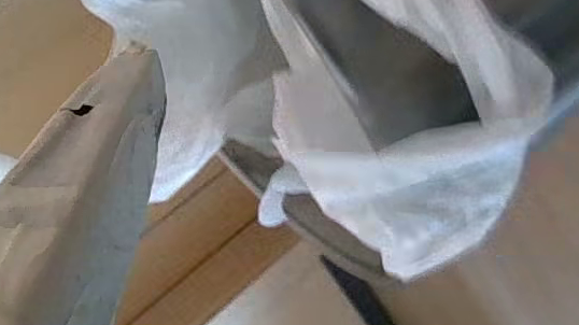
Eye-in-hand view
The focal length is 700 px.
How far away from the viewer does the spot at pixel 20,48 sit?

I'd say 148.9 centimetres.

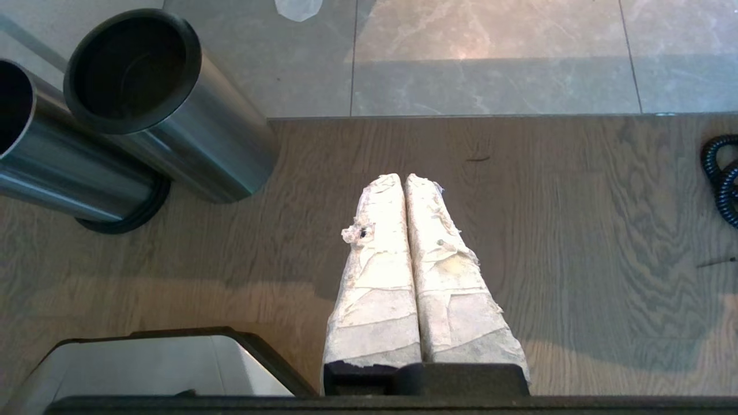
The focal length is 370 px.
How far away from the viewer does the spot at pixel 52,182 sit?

I'd say 60.3 centimetres.

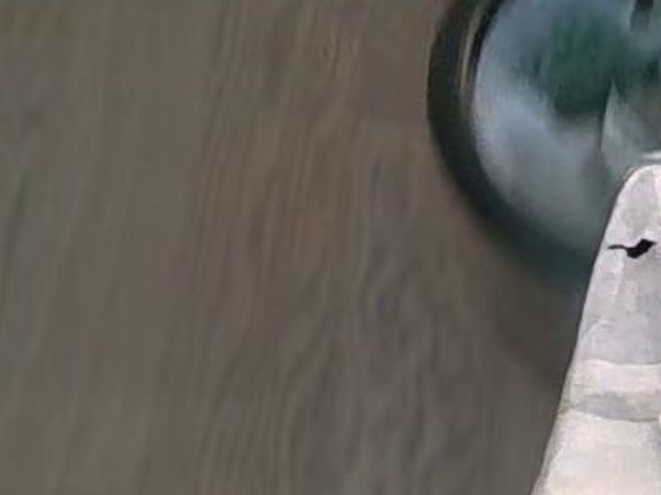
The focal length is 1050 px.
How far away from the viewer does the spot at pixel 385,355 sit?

I'd say 80.7 centimetres.

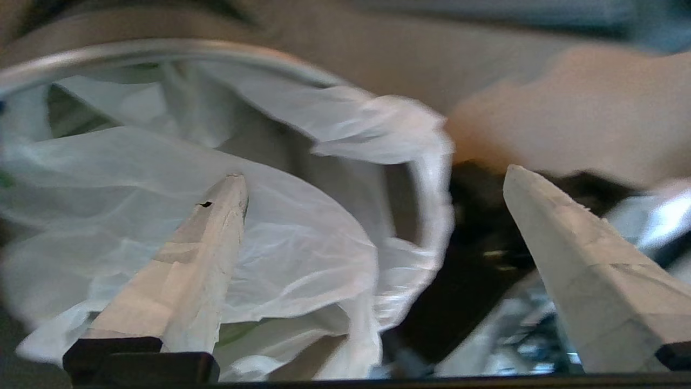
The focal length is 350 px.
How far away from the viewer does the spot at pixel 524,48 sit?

I'd say 61.4 centimetres.

